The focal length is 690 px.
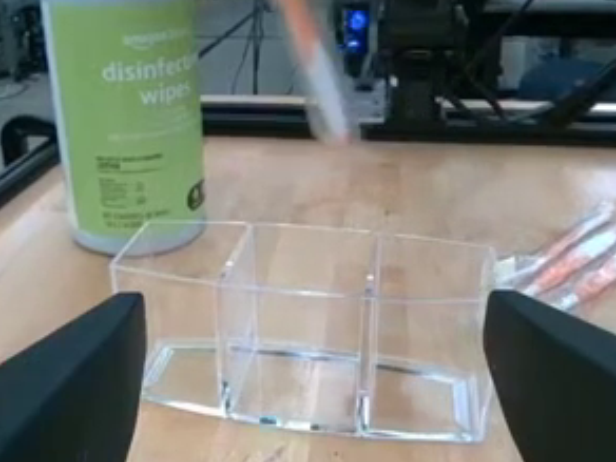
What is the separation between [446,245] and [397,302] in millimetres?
96

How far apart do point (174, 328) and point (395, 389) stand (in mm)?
143

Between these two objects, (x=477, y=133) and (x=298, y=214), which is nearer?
(x=298, y=214)

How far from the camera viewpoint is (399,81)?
0.742m

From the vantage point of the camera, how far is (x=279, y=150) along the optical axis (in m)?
0.727

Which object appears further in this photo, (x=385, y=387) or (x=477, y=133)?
(x=477, y=133)

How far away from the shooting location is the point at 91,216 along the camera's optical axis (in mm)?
500

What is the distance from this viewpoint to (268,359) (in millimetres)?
403

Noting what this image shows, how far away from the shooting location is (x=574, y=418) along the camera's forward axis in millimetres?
86

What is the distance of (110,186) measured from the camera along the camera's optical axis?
0.484 m

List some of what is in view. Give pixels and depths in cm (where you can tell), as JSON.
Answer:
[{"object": "orange-white toothbrush", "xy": [287, 3], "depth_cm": 26.2}, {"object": "clear three-compartment holder", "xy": [304, 334]}]

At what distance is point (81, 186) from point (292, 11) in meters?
0.285

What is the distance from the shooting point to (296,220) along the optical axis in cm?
57.0

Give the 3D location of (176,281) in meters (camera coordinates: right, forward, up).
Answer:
(-0.094, 0.481, -0.036)

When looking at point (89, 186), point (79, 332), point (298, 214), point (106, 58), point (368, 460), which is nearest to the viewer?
point (79, 332)

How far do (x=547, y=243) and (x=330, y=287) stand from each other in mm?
178

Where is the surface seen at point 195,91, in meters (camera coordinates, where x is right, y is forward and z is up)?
(-0.085, 0.501, 0.104)

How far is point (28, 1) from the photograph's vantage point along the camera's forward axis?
12.457 feet
